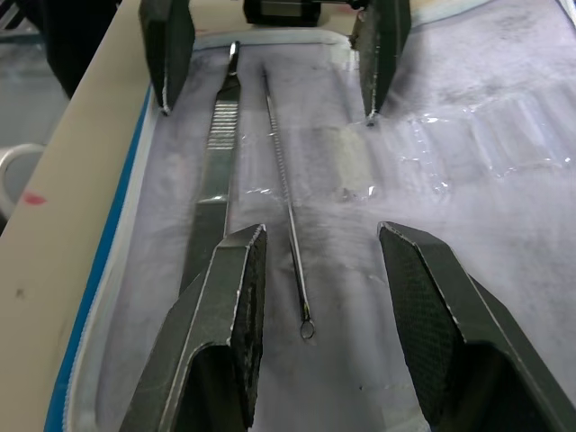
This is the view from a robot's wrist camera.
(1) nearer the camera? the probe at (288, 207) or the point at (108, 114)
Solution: The probe at (288, 207)
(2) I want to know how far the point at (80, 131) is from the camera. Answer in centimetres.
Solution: Around 14.3 cm
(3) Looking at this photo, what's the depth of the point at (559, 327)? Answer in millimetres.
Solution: Around 91 mm
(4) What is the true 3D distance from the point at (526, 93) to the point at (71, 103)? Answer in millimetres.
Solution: Around 186 mm
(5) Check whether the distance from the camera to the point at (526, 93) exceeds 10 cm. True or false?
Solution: True
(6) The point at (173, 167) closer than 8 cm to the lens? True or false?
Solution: False
